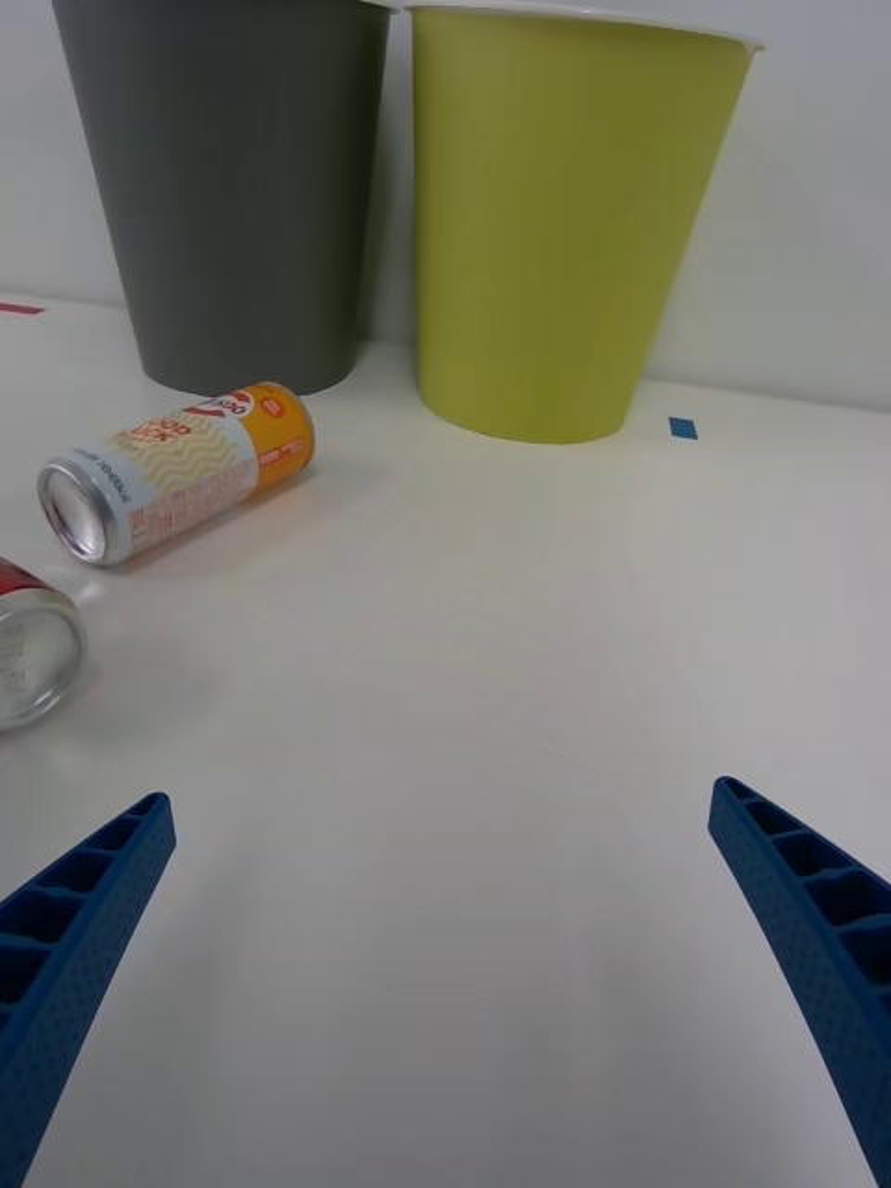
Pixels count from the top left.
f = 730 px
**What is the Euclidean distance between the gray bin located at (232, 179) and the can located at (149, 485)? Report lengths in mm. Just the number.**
221

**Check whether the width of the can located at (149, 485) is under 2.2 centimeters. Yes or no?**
No

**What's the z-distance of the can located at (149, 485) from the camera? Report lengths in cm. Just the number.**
32.0

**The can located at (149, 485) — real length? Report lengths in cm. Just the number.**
13.9

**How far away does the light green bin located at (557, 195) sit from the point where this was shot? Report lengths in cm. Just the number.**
39.8

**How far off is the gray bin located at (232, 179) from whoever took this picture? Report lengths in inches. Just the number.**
16.6

